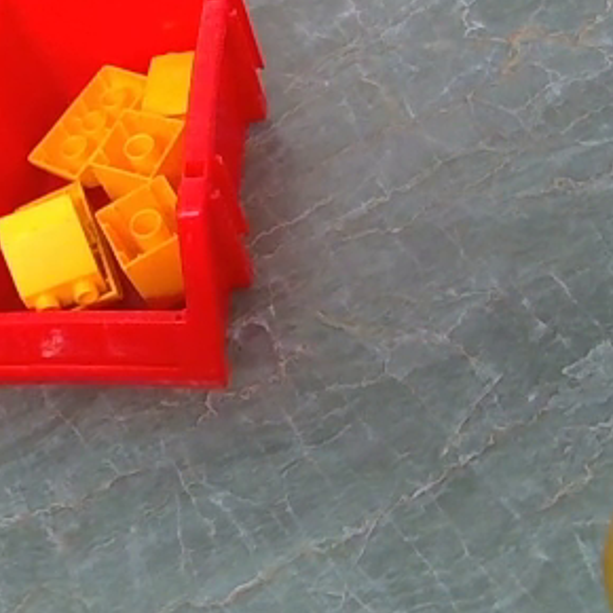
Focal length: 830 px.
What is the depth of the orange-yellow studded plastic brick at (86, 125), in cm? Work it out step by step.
Physical size ≈ 5.9 cm
Edge pixels: (59, 174), (118, 69)
Size in pixels = √((118 − 59)² + (174 − 69)²) = 120 px
Distance = focal length × physical size / size in pixels = 830 × 5.9 / 120 = 40.8 cm
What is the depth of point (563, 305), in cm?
29.9
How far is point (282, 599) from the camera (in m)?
0.272
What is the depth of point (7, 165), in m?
0.374
